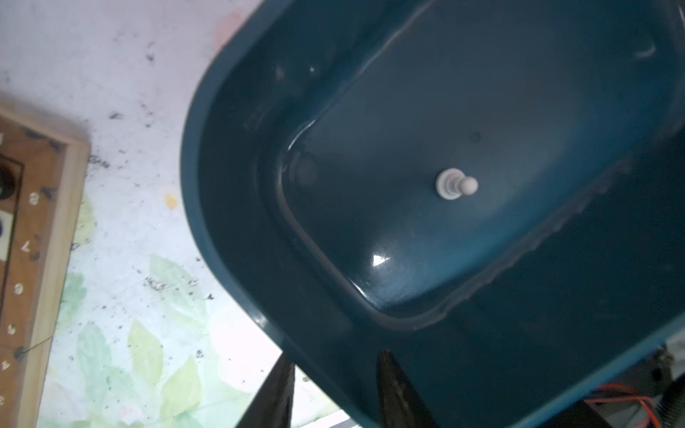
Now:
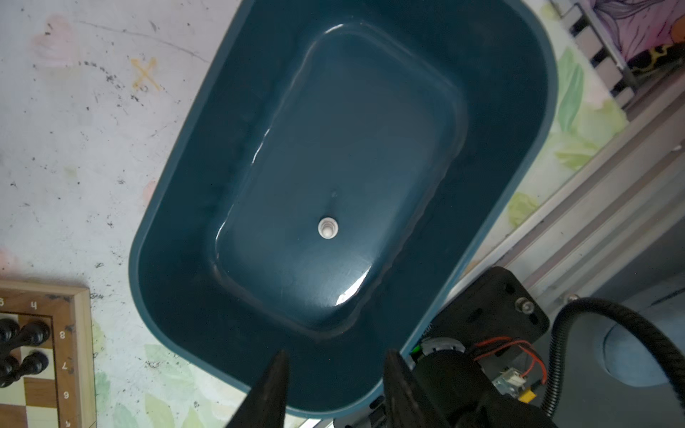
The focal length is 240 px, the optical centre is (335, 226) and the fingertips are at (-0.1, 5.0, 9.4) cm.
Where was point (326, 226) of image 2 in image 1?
[453, 180]
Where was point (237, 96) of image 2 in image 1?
out of view
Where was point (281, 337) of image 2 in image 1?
[340, 310]
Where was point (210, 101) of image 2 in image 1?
out of view
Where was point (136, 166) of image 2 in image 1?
out of view
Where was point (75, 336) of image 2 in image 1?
[54, 207]
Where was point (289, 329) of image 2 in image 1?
[350, 299]
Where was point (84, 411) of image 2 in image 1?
[39, 317]
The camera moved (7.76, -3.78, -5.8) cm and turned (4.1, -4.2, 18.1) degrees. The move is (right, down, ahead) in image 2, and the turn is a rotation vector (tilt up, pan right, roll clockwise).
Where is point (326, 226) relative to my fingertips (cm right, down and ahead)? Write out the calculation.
Match in image 1: (453, 180)
Lens distortion: small
With the camera's turn undone = (453, 180) rotated by (-4.1, 4.2, -18.1) degrees = (455, 158)
Shift in x = 455 - 326 = 129 px
Pixels from centre = 455 - 335 = 120 px
Depth = (focal length * move right - pixels from centre * move ahead) / shift = (240 * 7.76 - 120 * (-5.8)) / 129 = (1862.4 - (-696)) / 129 = 2558.4 / 129 = 19.8 cm
Right of the camera = (x - centre x) * depth / focal length = (326 - 335) * 19.8 / 240 = -0.7 cm
Down from the camera = (y - centre y) * depth / focal length = (226 - 226) * 19.8 / 240 = 0.0 cm
Offset = (right, down, depth) - fingertips = (-0.7, 0.0, 19.8) - (-0.1, 5.0, 9.4) = (-0.6, -5.0, 10.4) cm
Would the fingertips close on that exact spot? no
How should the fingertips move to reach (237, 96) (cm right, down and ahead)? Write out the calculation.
Match in image 1: out of view, so can't triangulate
Depth: about 14.3 cm
Right of the camera: about -5.9 cm
Down from the camera: about -7.3 cm
Offset = (right, down, depth) - fingertips = (-5.9, -7.3, 14.3) - (-0.1, 5.0, 9.4) = (-5.8, -12.3, 4.9) cm
Would the fingertips close on that exact spot? no
